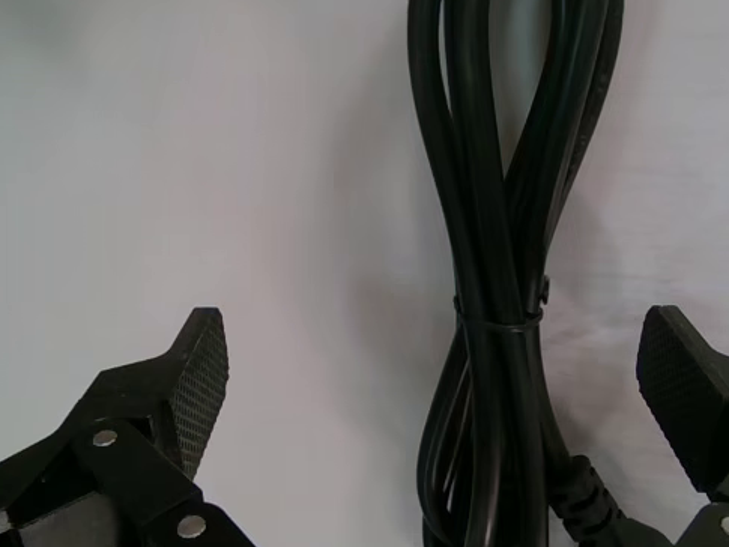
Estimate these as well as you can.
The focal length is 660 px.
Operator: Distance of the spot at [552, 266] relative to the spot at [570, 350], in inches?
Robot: Approx. 0.8 inches.
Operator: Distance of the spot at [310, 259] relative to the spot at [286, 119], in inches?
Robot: Approx. 1.5 inches.
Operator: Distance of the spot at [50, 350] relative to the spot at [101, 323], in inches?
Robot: Approx. 1.3 inches.
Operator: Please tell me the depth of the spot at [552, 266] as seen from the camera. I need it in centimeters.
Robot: Approx. 14.9 centimeters.
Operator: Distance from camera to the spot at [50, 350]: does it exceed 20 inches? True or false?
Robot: False.
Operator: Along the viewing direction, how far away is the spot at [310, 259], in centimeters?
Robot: Approx. 18.4 centimeters.
